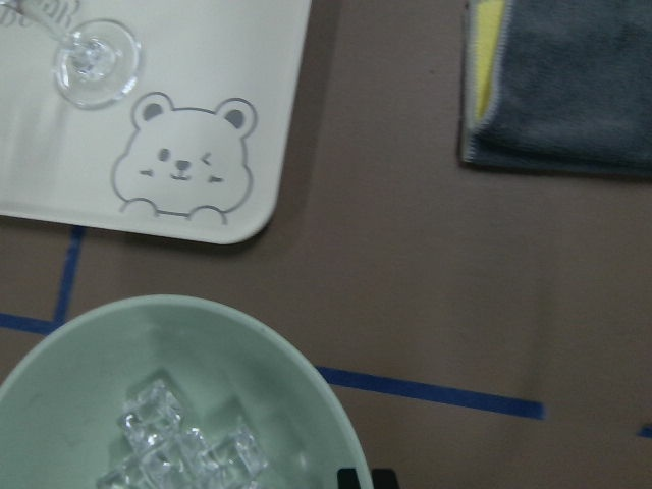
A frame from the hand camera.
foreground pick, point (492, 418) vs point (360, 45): point (492, 418)
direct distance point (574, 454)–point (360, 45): 0.293 m
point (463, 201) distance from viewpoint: 0.303 m
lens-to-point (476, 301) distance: 0.293 m
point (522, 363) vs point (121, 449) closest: point (121, 449)
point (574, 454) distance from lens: 0.273 m
